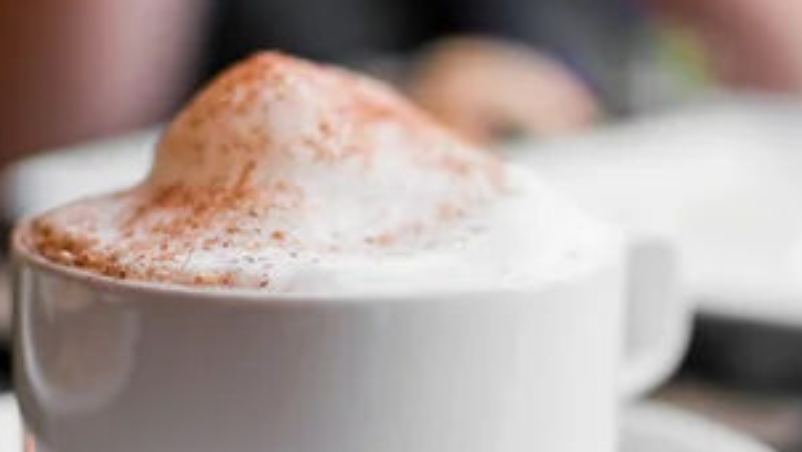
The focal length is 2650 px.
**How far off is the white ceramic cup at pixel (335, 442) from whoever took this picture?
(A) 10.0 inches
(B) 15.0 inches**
(B)

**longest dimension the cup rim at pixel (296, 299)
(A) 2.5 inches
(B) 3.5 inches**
(B)

